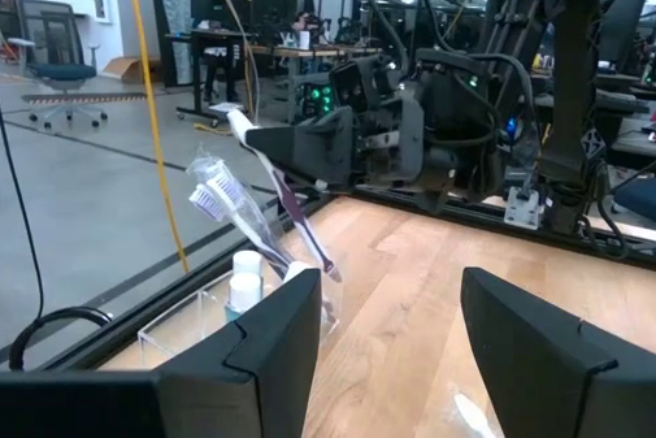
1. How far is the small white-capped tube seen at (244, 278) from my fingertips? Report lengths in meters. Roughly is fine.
about 0.22 m
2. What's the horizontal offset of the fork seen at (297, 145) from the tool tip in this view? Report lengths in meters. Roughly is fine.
I don't see any fork in this image.
